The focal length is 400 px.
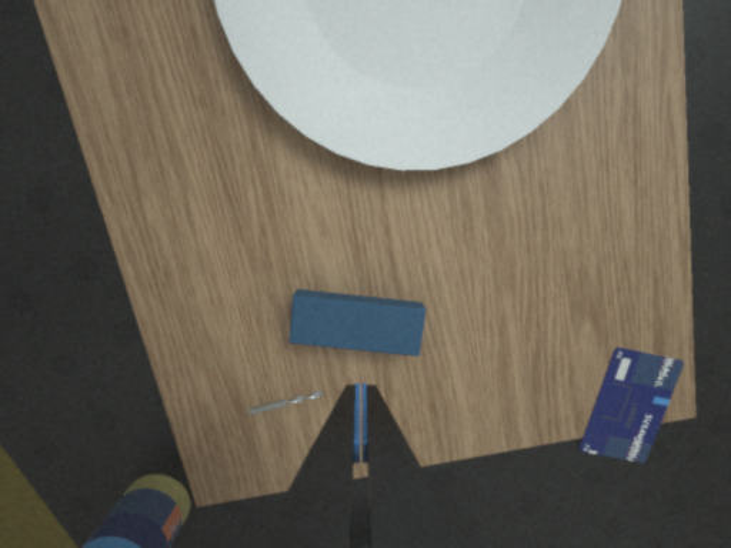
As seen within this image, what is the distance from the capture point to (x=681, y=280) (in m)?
0.279

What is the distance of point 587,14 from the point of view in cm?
23.1

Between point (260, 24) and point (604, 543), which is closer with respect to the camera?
point (260, 24)

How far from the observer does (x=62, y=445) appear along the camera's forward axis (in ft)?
0.984

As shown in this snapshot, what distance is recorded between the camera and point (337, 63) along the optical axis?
244 mm

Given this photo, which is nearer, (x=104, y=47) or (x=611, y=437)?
(x=104, y=47)

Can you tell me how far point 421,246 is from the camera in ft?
0.893

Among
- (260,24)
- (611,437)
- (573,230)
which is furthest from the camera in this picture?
(611,437)

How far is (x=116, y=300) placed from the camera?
0.913ft

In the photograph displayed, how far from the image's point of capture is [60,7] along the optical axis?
0.241 m

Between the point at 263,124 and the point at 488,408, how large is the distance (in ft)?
0.839

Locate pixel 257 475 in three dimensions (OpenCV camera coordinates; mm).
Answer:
(-83, 155, 305)

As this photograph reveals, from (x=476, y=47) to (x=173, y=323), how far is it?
0.887 feet

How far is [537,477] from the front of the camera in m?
0.311

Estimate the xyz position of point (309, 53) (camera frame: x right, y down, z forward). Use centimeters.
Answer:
(-3.4, -13.3, 24.0)

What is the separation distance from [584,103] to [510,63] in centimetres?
5.7

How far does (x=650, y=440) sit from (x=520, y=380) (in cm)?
11.4
